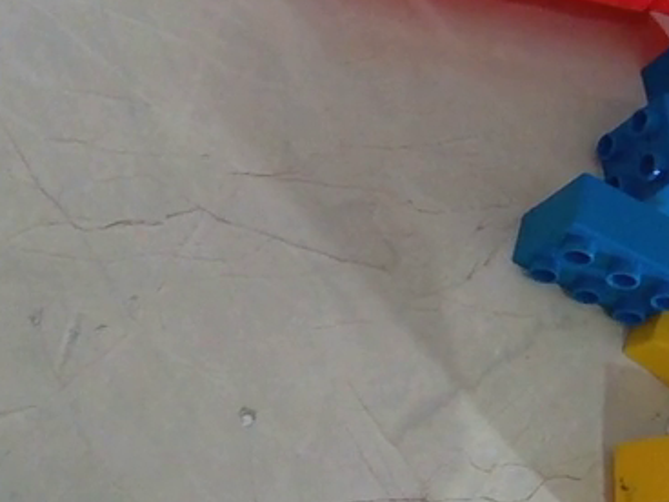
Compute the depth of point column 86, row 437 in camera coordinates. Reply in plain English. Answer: The camera sees point column 86, row 437 at a depth of 171 millimeters.
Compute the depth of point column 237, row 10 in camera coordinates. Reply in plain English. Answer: The camera sees point column 237, row 10 at a depth of 235 millimeters.
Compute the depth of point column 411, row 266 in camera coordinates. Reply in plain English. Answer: The camera sees point column 411, row 266 at a depth of 222 millimeters.
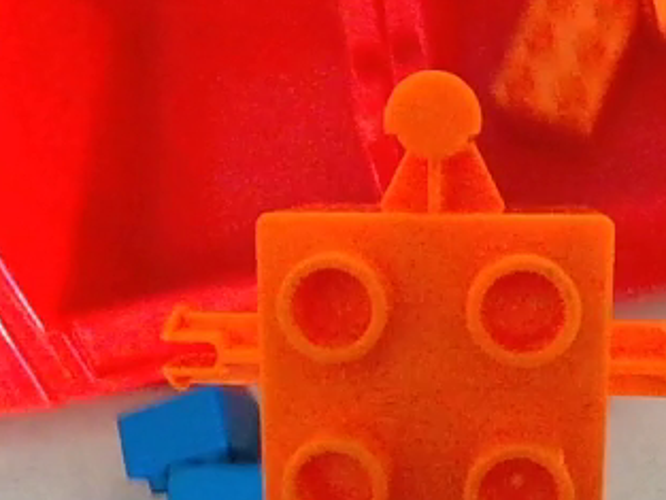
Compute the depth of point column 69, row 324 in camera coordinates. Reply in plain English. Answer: The camera sees point column 69, row 324 at a depth of 245 millimeters.
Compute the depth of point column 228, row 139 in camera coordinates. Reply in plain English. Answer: The camera sees point column 228, row 139 at a depth of 303 millimeters.
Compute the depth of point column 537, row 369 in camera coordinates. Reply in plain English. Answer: The camera sees point column 537, row 369 at a depth of 71 millimeters.
